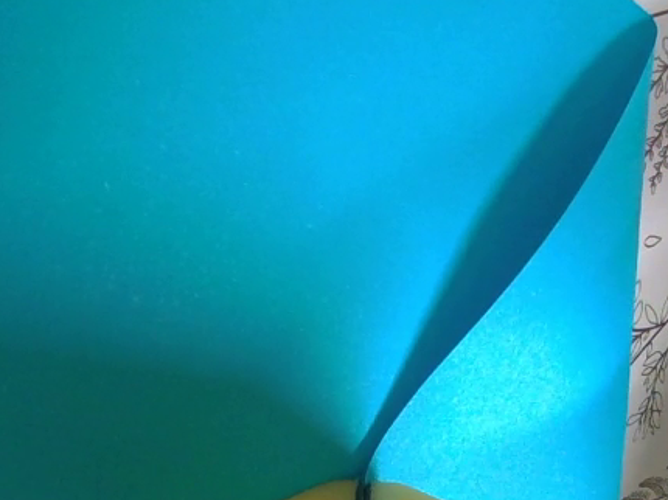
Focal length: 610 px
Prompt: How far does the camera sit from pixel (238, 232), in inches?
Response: ~2.8 in.

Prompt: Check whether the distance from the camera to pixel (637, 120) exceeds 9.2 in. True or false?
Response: False.

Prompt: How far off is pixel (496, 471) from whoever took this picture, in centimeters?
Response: ~10.5 cm.

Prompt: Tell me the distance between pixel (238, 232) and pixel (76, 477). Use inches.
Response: ~1.3 in.

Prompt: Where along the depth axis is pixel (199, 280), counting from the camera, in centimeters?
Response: ~7.0 cm.

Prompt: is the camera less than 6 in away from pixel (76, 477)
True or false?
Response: True.

